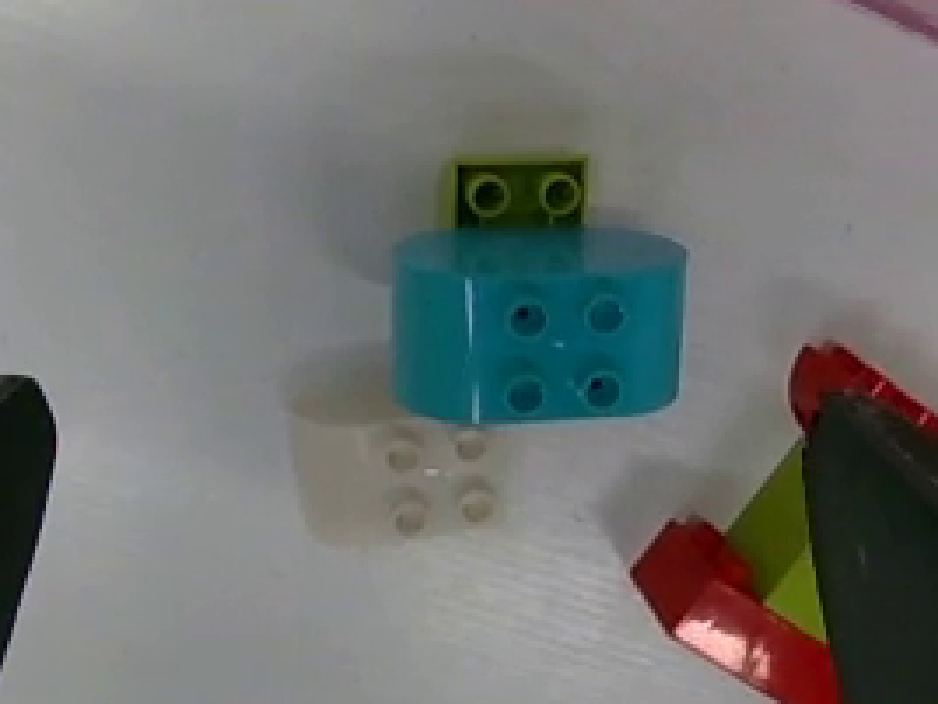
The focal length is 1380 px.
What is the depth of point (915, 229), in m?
0.35
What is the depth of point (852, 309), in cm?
35.2
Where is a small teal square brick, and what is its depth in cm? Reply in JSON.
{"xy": [523, 327], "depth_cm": 27.3}
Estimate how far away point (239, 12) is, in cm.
30.3
